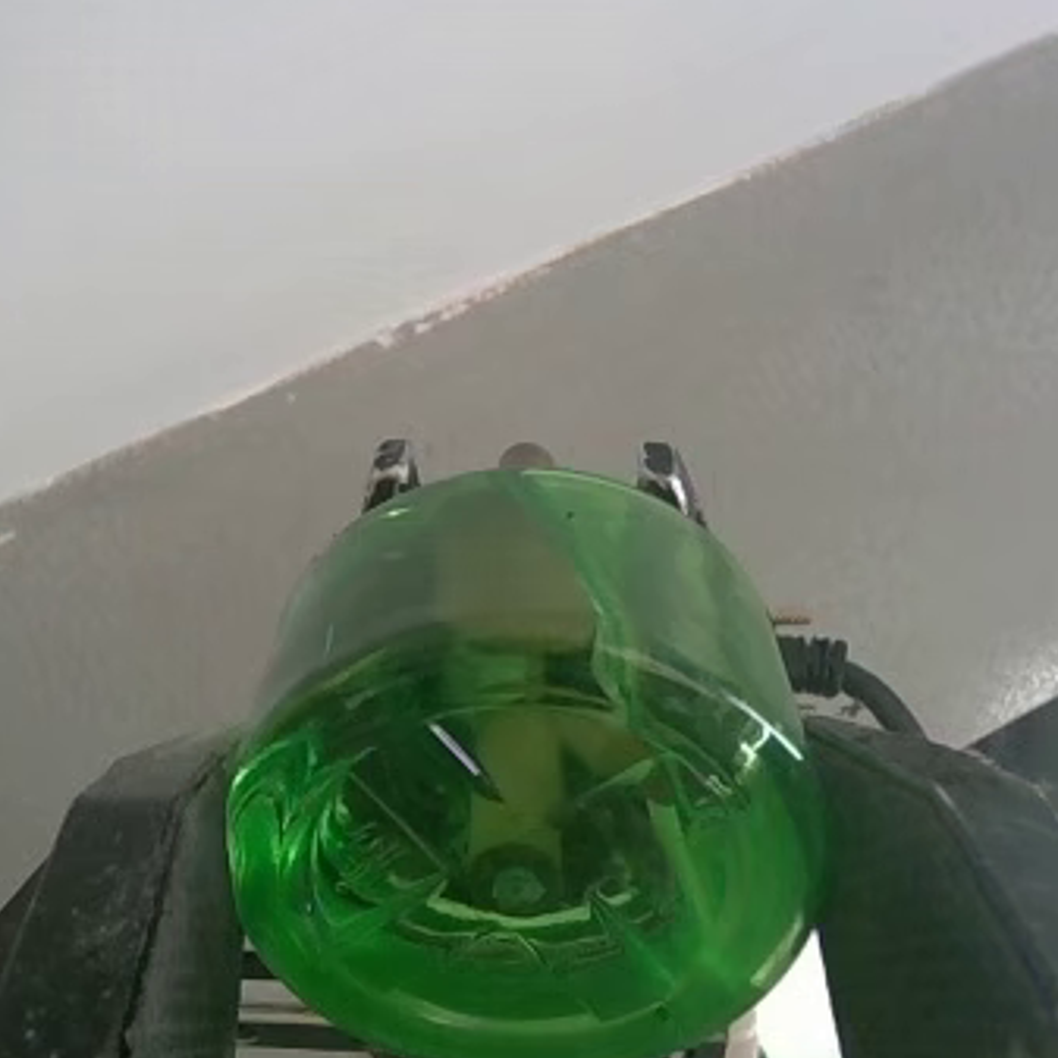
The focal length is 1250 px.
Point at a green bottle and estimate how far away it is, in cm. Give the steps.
Location: (525, 805)
Opposite edges: (237, 775), (811, 775)
Size in pixels = 811 - 237 = 574 px
True size ≈ 4.0 cm
Distance = focal length * true size / size in pixels = 1250 * 4.0 / 574 = 8.7 cm
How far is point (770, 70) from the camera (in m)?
0.636
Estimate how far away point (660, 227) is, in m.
0.725
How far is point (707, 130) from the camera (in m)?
0.675
